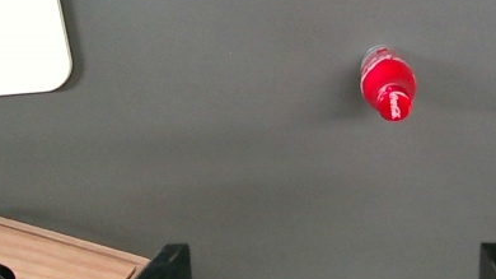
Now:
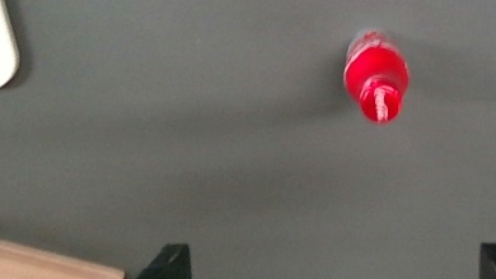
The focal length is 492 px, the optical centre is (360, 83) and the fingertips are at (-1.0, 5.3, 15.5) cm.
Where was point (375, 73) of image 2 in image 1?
[389, 81]
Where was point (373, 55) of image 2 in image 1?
[386, 66]
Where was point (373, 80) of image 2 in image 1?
[387, 87]
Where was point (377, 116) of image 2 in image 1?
[391, 116]
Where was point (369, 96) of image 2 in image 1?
[384, 99]
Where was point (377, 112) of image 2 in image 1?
[391, 113]
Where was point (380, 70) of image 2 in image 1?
[393, 78]
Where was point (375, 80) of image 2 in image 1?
[389, 87]
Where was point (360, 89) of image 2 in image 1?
[376, 95]
